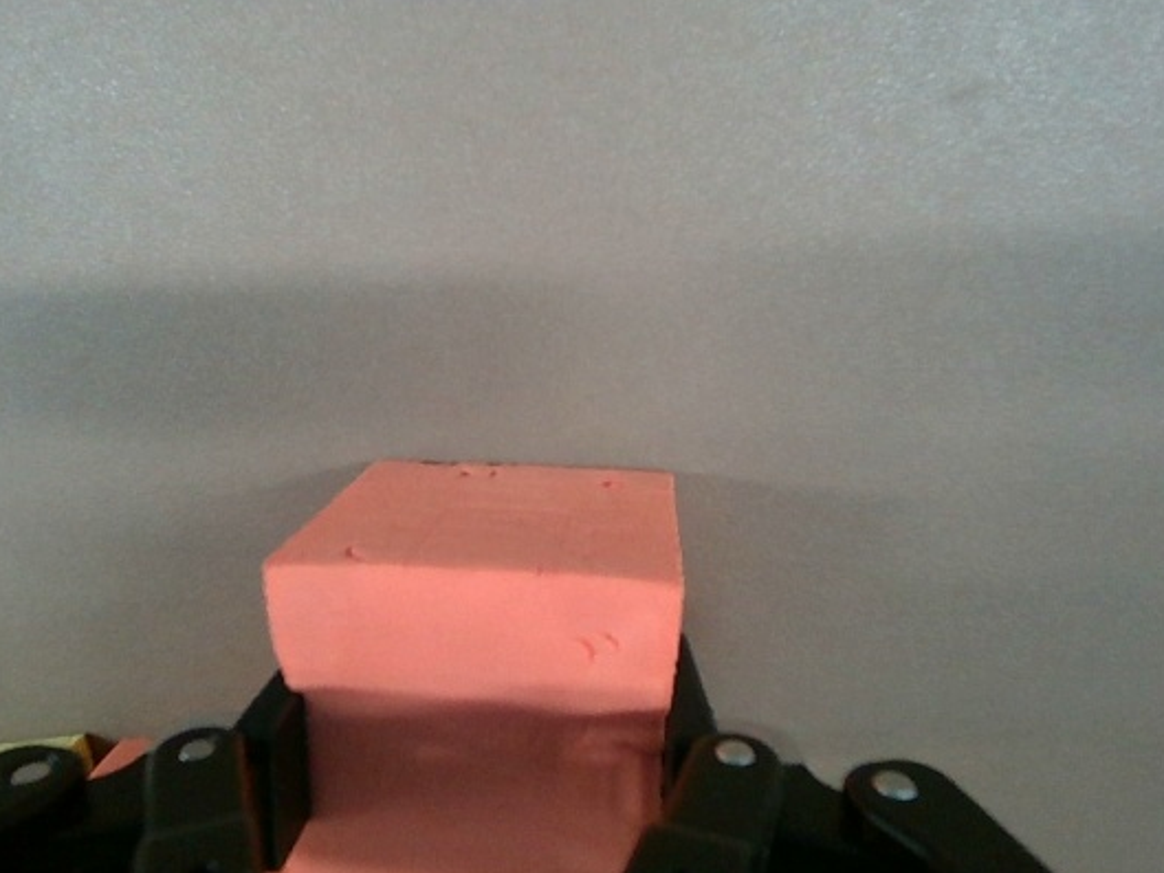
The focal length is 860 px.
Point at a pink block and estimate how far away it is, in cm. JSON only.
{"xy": [476, 621], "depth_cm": 12.2}
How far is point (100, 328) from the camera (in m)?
0.179
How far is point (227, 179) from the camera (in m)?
0.171
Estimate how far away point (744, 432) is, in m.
0.174
